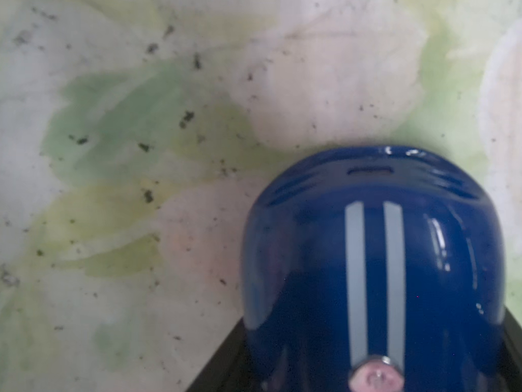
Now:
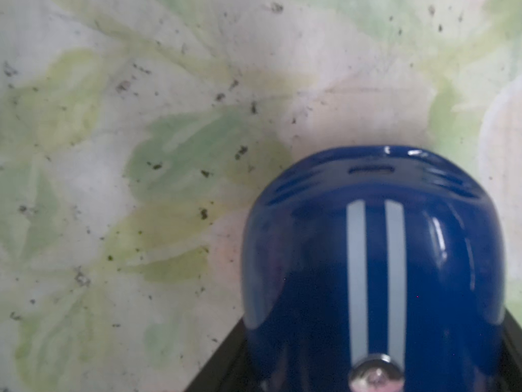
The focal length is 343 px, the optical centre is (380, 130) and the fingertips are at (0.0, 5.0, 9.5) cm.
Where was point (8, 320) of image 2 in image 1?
out of view
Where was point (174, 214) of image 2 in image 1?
[112, 198]
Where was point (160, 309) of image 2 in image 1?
[108, 308]
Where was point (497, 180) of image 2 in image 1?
[501, 143]
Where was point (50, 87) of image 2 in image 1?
out of view
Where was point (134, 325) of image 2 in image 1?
[80, 326]
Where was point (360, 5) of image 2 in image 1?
out of view
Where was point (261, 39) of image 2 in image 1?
out of view
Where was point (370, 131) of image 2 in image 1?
[346, 86]
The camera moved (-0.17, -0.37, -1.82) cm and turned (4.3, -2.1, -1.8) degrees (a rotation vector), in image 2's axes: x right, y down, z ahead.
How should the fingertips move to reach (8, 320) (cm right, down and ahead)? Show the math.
In image 1: out of view, so can't triangulate
Estimated depth ≈ 12.0 cm
Right of the camera ≈ -13.0 cm
Down from the camera ≈ 6.2 cm
Offset = (right, down, depth) - fingertips = (-13.0, 6.2, 12.0) - (0.0, 5.0, 9.5) = (-13.0, 1.2, 2.5) cm
Would closing now pinch that exact spot? no
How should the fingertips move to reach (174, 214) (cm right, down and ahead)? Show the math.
In image 1: (112, 198)
Lens distortion: small
With the camera's turn undone = (112, 198) rotated by (-4.3, 2.1, 1.8) degrees = (125, 215)
Shift in x = 125 - 174 = -49 px
Pixels from centre = 125 - 380 = -255 px
Depth = (focal length * move right - pixels from centre * move ahead) / shift = (343 * (-0.17) - (-255) * (-1.82)) / (-49) = (-58.31 - 464.1) / (-49) = -522.41 / (-49) = 10.7 cm
Right of the camera ≈ -6.4 cm
Down from the camera ≈ 2.4 cm
Offset = (right, down, depth) - fingertips = (-6.4, 2.4, 10.7) - (0.0, 5.0, 9.5) = (-6.4, -2.6, 1.2) cm
Would closing now pinch that exact spot? no
